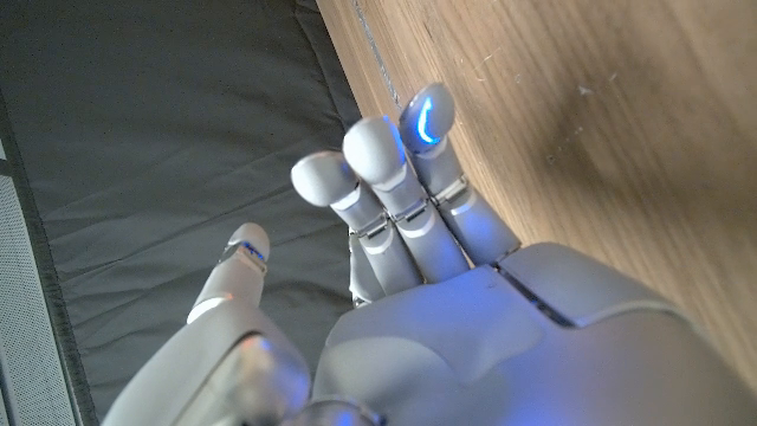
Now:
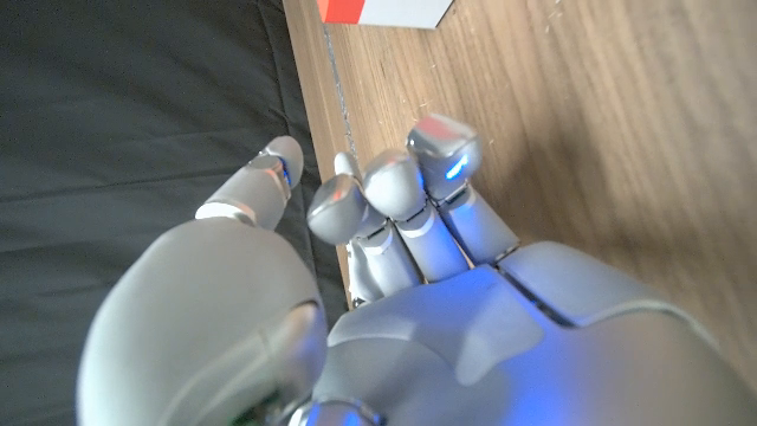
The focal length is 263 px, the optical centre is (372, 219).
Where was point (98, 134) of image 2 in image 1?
[197, 177]
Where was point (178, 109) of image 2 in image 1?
[248, 138]
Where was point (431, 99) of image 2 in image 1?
[498, 47]
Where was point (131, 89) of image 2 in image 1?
[212, 132]
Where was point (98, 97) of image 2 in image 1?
[191, 146]
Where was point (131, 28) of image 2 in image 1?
[202, 79]
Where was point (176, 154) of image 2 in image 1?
[255, 179]
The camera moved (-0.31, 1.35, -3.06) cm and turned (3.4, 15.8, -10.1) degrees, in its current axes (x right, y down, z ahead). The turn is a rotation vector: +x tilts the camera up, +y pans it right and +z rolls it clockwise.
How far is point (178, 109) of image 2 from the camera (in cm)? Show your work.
Match in image 1: (248, 138)
Lens distortion: small, but non-square pixels can throw off triangulation
Estimated depth ≈ 58.8 cm
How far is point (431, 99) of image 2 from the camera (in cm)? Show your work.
Match in image 1: (498, 47)
Lens distortion: small, but non-square pixels can throw off triangulation
Estimated depth ≈ 22.4 cm
